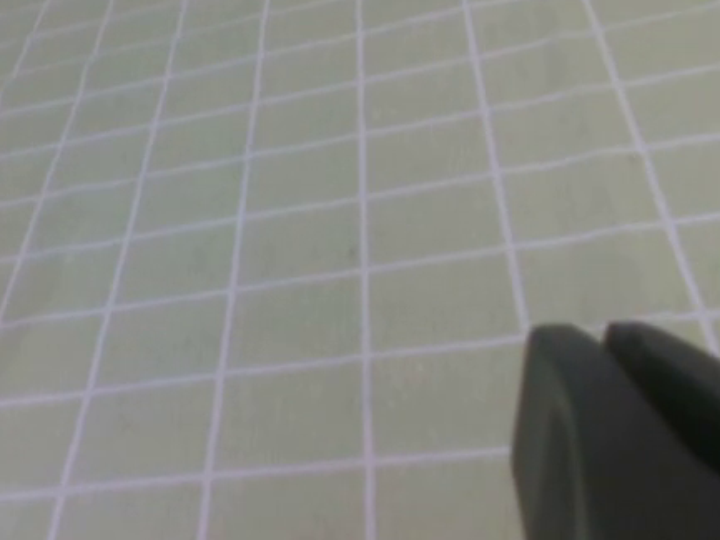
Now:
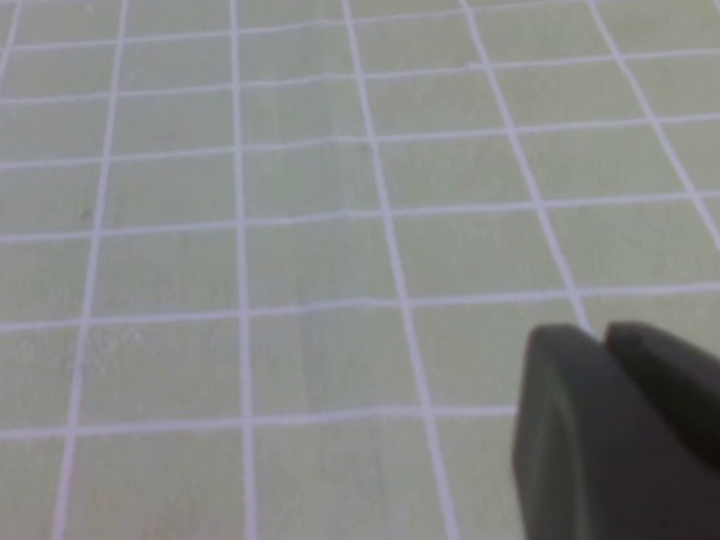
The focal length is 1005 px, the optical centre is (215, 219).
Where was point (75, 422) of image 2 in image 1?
[371, 453]
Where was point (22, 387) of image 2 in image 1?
[316, 422]
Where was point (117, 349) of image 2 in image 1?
[402, 381]
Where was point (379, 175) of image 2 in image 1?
[653, 183]
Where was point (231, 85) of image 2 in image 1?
[480, 111]
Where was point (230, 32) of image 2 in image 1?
[471, 58]
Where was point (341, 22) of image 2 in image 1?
[587, 32]
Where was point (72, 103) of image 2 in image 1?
[323, 147]
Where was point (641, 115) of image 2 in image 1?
out of view
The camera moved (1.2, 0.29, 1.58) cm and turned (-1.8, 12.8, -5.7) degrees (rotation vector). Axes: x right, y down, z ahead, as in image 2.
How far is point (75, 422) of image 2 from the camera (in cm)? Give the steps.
Match in image 1: (371, 453)
Lens distortion: small
Corrected for the turn = (371, 453) rotated by (1.8, -12.8, 5.7) degrees = (123, 421)
Disparity in x = 123 - 75 = 48 px
Pixels from centre = 123 - 215 = -92 px
Depth = (focal length * move right - pixels from centre * move ahead) / disparity = (1005 * 1.2 - (-92) * 1.58) / 48 = (1206 - (-145.36)) / 48 = 1351.36 / 48 = 28.2 cm
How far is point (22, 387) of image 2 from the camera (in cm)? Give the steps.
Match in image 1: (316, 422)
Lens distortion: small
Corrected for the turn = (316, 422) rotated by (1.8, -12.8, 5.7) degrees = (72, 388)
Disparity in x = 72 - 22 = 50 px
Pixels from centre = 72 - 215 = -143 px
Depth = (focal length * move right - pixels from centre * move ahead) / disparity = (1005 * 1.2 - (-143) * 1.58) / 50 = (1206 - (-225.94)) / 50 = 1431.94 / 50 = 28.6 cm
